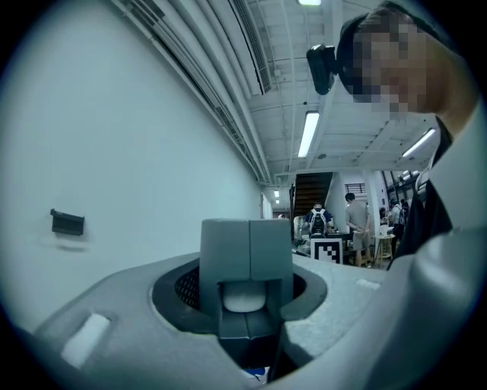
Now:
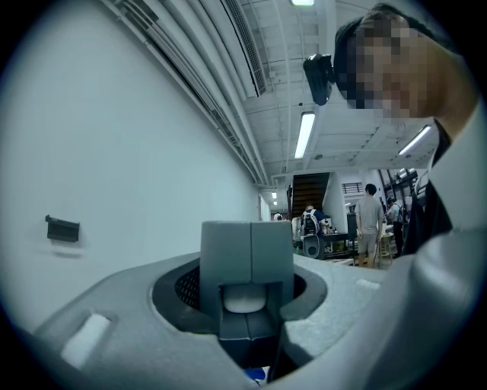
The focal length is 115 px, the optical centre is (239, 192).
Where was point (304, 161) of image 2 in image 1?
[307, 160]
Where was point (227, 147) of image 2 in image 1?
[230, 144]
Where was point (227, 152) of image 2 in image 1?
[231, 150]
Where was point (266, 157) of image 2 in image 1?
[270, 155]
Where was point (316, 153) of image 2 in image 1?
[320, 152]
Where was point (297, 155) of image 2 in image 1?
[300, 154]
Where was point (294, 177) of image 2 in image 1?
[297, 176]
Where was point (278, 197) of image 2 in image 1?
[281, 196]
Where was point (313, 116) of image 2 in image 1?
[317, 115]
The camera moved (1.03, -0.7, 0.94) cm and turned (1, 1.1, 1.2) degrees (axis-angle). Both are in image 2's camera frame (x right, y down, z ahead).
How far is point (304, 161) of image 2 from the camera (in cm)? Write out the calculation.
Match in image 1: (307, 160)
Lens distortion: too large to triangulate
Estimated depth ≈ 272.5 cm
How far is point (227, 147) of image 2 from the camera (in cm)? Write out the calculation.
Match in image 1: (230, 144)
Lens distortion: small
Corrected for the turn = (230, 144) rotated by (-1, -1.1, -1.2) degrees = (227, 146)
Parallax in y = 146 - 147 = -1 px, too small to triangulate
Estimated depth ≈ 208.6 cm
